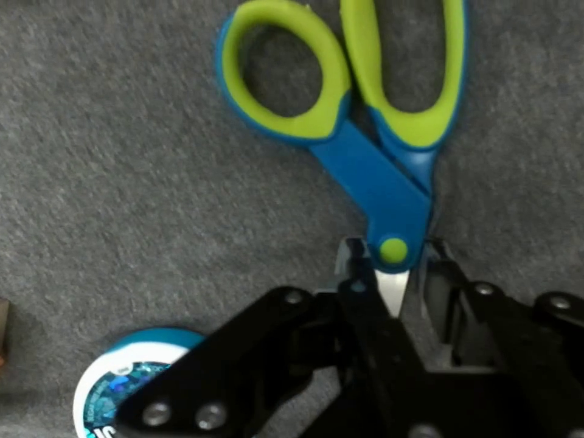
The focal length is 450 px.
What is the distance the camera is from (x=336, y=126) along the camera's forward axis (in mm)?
148

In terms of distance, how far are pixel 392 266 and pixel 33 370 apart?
168 mm

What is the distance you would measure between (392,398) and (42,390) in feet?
0.640

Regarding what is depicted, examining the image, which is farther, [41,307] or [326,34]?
[41,307]

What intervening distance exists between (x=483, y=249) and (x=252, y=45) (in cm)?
11.4

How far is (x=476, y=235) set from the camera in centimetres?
16.6

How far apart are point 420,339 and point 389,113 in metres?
0.095

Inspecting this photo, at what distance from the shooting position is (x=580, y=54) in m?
0.145

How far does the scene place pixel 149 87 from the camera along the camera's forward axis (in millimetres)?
168

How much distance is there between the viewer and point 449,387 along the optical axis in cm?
8.7

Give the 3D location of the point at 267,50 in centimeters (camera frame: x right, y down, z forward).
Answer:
(-0.9, -6.0, 15.9)

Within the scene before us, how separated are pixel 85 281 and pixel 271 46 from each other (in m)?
0.123

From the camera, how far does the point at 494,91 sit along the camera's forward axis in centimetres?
15.2

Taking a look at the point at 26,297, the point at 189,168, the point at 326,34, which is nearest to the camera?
the point at 326,34

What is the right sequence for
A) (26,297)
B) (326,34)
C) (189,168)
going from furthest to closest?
1. (26,297)
2. (189,168)
3. (326,34)

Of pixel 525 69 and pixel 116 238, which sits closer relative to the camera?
pixel 525 69

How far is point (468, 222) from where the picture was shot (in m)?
0.166

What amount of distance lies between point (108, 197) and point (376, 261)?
0.108 metres

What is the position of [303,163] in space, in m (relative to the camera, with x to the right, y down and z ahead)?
(0.005, -0.021, 0.168)

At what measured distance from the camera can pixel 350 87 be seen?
0.150 m

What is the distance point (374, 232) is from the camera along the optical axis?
0.514ft

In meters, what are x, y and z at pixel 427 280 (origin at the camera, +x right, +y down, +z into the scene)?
(0.048, 0.022, 0.155)

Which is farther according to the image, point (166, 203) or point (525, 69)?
point (166, 203)
